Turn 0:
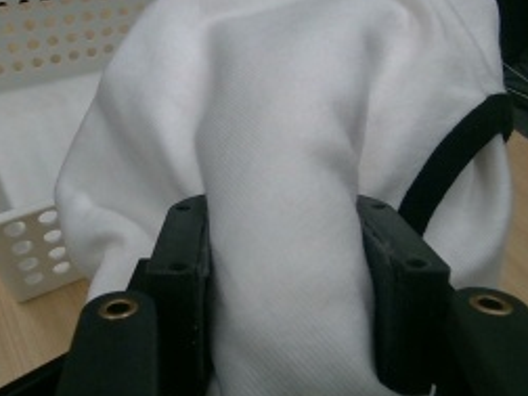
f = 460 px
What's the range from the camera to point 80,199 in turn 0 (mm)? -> 118 millimeters
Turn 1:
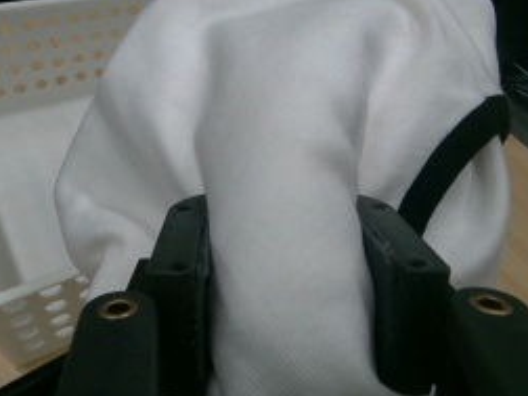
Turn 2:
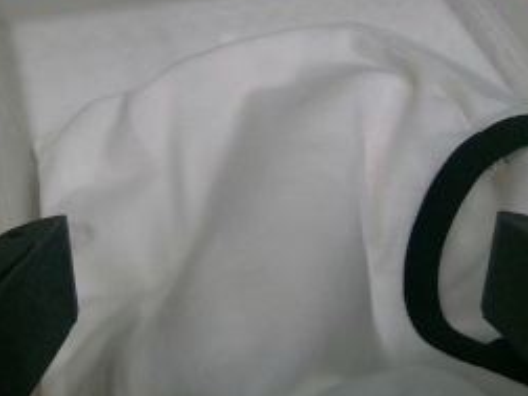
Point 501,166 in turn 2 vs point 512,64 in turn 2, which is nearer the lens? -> point 501,166 in turn 2
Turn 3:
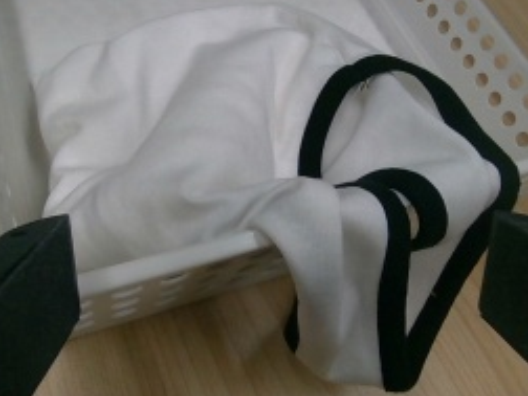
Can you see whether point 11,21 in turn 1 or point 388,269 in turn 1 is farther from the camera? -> point 11,21 in turn 1
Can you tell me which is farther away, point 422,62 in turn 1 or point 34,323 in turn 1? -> point 34,323 in turn 1
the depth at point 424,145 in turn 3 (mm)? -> 165 millimeters
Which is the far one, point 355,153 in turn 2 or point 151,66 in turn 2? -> point 151,66 in turn 2
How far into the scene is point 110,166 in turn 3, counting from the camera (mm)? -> 173 millimeters
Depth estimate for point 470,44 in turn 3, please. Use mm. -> 294 millimeters
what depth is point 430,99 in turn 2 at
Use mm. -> 135 millimeters
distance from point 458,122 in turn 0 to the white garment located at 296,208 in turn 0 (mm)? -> 50 millimeters
